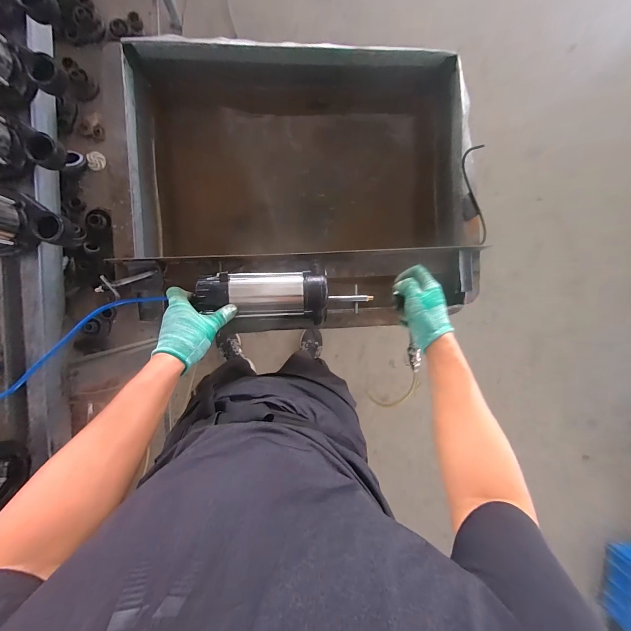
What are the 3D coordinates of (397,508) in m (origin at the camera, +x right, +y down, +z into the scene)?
(0.400, 0.940, 1.337)

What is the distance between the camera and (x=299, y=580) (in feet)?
0.577

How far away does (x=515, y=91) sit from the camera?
141.5cm

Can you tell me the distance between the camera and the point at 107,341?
4.219 feet

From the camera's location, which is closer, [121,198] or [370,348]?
[121,198]

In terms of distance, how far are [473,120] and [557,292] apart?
1082 mm

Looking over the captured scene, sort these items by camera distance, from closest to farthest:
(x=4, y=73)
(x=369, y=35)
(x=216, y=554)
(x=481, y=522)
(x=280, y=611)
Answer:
(x=280, y=611)
(x=216, y=554)
(x=481, y=522)
(x=4, y=73)
(x=369, y=35)

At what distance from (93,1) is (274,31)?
2.428ft

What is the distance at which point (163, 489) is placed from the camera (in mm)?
252

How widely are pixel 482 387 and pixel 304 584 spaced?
4.969 feet

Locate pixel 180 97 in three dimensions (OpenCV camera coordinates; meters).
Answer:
(-0.290, -0.468, 0.590)

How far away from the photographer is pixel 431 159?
711 mm

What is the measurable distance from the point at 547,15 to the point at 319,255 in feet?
6.040

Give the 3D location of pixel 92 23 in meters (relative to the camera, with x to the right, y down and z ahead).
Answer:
(-0.939, -1.226, 1.156)

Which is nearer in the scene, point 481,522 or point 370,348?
point 481,522

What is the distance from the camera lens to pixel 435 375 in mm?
428

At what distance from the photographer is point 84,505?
11.14 inches

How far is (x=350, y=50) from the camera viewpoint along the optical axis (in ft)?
1.948

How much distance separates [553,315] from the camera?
5.341 ft

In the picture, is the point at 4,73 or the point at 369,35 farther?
the point at 369,35

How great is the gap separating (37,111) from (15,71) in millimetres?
60

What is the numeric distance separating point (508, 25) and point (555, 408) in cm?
205.8

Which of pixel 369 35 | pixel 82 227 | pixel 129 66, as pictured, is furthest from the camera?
pixel 369 35
